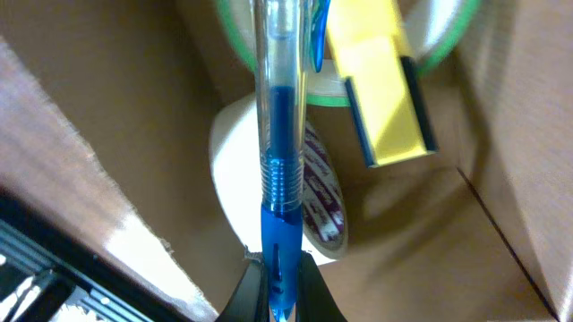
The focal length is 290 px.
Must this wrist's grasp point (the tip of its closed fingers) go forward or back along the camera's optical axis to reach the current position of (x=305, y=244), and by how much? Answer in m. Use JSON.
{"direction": "forward", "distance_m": 0.018}

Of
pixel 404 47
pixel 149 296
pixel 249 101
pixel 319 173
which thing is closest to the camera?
pixel 404 47

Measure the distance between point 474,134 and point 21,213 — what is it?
1.208 ft

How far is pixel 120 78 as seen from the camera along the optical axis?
0.343ft

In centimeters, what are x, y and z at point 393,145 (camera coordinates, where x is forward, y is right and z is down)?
(9.7, 3.6, -0.5)

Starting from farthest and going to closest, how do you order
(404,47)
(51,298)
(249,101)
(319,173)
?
(51,298) > (319,173) > (249,101) > (404,47)

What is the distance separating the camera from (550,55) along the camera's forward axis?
7.7 centimetres

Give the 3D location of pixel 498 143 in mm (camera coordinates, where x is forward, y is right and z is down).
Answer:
(120, 89, -7)

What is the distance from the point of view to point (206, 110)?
15.9cm

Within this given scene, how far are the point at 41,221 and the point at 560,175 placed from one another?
0.373 metres

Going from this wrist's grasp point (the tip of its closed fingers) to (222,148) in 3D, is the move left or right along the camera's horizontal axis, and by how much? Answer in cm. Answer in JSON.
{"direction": "left", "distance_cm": 2.4}

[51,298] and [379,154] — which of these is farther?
[51,298]

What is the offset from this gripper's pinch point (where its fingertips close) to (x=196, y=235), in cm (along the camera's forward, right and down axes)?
(3.1, -3.8, -0.2)

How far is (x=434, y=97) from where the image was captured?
16.2 cm

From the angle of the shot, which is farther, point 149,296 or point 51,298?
point 149,296

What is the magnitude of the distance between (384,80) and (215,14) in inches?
4.06

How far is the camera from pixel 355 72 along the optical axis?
101mm

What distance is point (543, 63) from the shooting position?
0.264 feet

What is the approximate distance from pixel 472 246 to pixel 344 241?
0.193 feet

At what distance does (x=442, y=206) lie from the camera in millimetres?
160

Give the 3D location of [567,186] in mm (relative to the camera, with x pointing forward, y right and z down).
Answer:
(83, 81, 7)

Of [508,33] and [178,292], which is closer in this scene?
[508,33]

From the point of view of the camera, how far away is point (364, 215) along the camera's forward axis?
0.572ft

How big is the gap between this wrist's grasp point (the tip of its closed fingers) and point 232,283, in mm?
60

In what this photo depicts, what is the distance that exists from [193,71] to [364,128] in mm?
102

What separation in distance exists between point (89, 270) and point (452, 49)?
36.3cm

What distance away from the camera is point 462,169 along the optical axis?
17.6 centimetres
